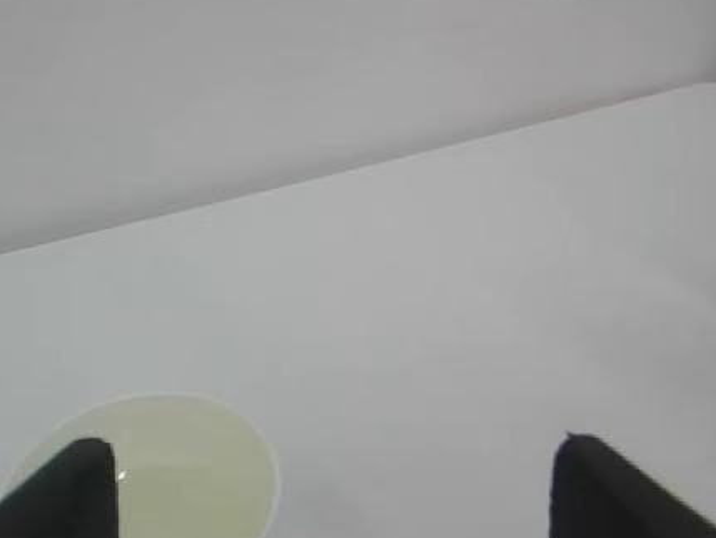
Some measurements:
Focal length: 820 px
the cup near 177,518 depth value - 9.7 inches
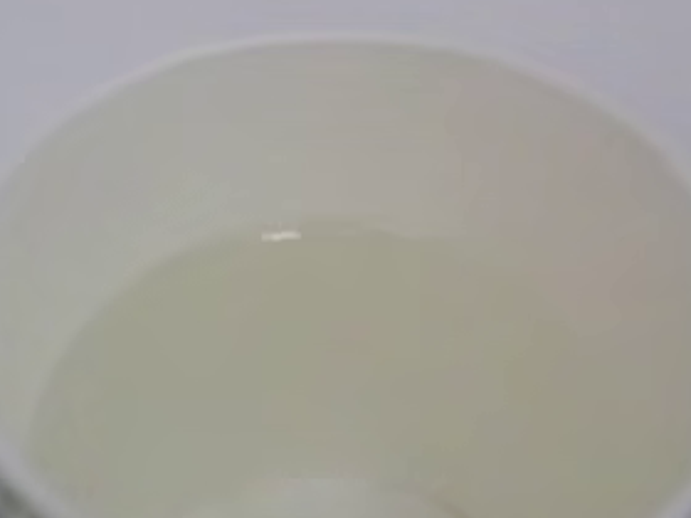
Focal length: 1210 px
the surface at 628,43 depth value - 11.9 inches
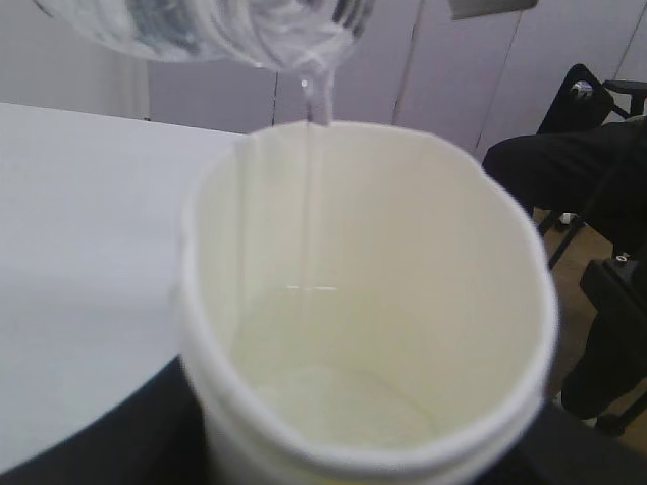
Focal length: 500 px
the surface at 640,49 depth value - 69.1 inches
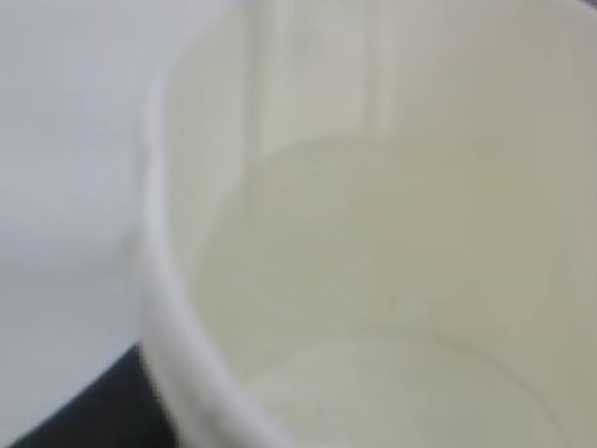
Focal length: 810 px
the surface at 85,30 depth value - 17.7 inches
